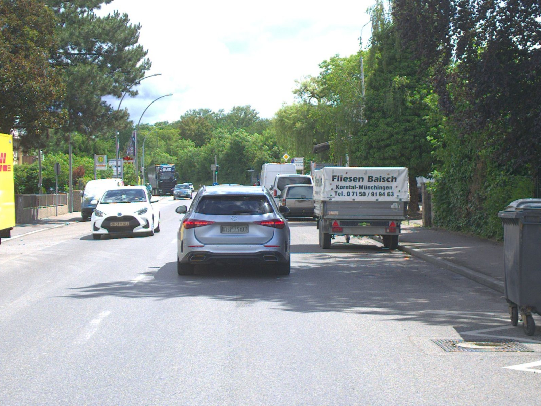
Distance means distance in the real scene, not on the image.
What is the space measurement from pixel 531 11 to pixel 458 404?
13.3m

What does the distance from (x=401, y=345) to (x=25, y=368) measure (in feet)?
11.5

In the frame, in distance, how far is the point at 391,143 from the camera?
139ft

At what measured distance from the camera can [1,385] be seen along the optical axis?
28.4 feet

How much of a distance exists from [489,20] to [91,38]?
29714 millimetres

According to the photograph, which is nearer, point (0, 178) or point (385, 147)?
point (0, 178)

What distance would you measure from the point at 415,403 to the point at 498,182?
61.4 feet

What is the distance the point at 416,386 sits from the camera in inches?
342

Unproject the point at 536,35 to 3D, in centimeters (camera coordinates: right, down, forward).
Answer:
(485, -303, 2120)

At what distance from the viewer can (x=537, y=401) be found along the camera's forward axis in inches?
322

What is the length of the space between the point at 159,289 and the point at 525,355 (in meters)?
7.20

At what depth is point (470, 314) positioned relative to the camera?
13566 millimetres

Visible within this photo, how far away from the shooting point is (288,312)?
44.8ft

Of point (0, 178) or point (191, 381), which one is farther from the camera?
point (0, 178)

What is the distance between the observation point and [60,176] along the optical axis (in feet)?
248

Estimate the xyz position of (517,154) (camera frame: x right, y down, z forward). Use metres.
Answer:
(4.64, -0.91, 21.86)

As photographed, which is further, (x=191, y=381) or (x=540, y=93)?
(x=540, y=93)

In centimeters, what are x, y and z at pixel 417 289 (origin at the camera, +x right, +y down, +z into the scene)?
(211, 123, 1665)

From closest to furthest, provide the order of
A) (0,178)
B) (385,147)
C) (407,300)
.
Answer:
(407,300) → (0,178) → (385,147)

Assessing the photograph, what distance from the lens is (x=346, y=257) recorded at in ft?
75.9

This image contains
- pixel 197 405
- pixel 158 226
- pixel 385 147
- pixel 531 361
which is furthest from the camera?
pixel 385 147

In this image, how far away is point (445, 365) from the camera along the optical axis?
9.72 meters

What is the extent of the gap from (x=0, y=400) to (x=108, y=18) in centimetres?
4257
